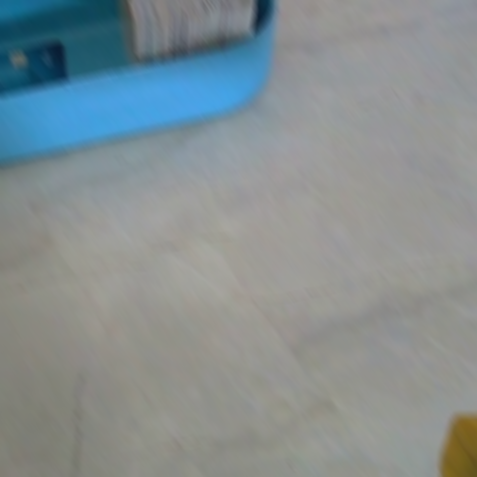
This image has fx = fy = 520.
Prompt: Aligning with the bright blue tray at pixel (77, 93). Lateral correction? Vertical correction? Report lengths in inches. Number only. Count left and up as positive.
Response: [+1.8, +1.3]

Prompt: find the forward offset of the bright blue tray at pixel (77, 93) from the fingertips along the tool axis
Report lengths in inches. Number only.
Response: 6.9

